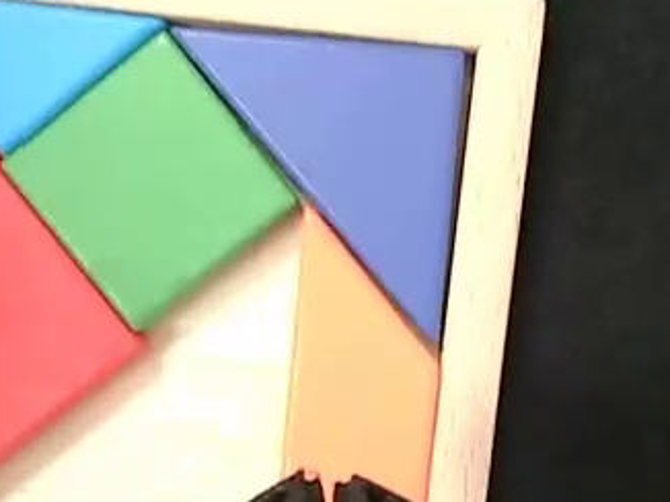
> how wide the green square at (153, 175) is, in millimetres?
36 mm
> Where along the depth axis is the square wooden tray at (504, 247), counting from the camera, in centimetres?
15.9 cm
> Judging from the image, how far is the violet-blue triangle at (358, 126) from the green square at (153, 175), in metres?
0.036 m
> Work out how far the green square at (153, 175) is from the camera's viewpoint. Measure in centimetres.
15.8 cm
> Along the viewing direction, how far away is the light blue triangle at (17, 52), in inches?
6.2 in
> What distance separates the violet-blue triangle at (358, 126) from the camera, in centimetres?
15.7 cm
